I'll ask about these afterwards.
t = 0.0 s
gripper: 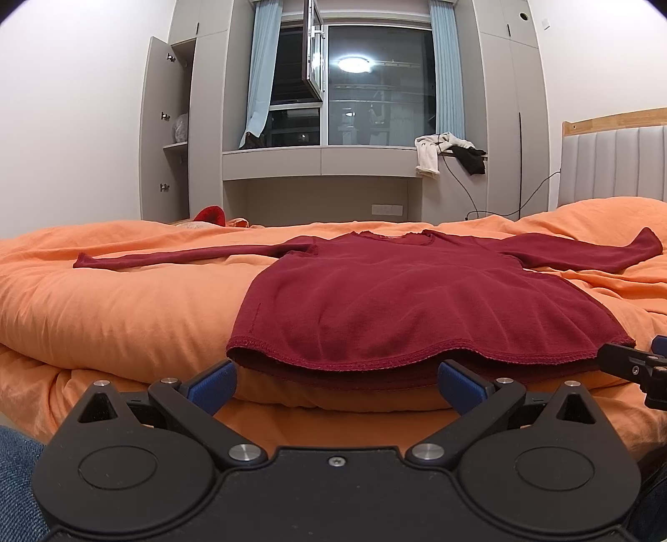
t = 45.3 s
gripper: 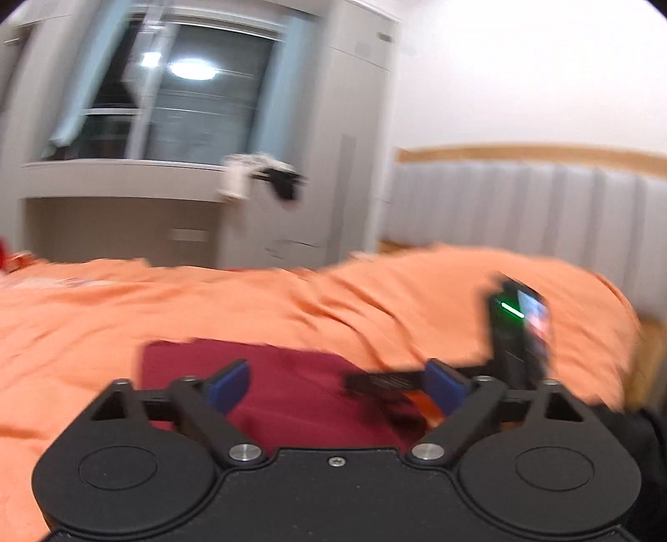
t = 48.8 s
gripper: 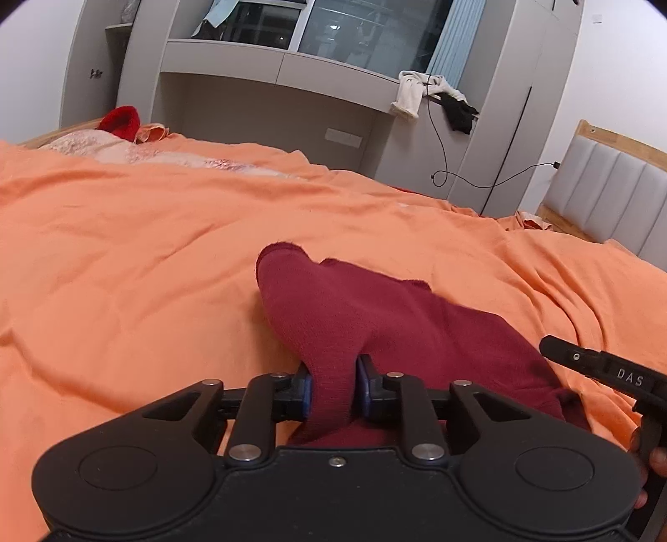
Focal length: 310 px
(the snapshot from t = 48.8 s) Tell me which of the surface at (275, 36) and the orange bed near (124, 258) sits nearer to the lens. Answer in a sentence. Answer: That would be the orange bed near (124, 258).
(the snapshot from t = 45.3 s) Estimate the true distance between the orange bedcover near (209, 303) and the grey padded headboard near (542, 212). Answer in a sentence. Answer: I'd say 1.1 m.
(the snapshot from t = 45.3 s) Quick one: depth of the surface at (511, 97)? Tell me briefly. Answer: About 1.2 m from the camera.
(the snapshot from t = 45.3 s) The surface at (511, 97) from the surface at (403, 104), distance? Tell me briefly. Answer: Close to 0.9 m.
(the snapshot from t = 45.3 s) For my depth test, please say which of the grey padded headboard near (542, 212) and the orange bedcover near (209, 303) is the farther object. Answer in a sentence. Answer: The farther one is the grey padded headboard.
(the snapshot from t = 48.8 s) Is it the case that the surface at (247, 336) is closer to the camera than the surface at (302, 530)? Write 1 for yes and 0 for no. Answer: 0
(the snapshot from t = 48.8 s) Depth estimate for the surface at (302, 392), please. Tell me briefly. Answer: Looks like 0.1 m.
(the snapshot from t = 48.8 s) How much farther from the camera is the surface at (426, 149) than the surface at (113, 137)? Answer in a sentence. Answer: The gap is 1.0 m.
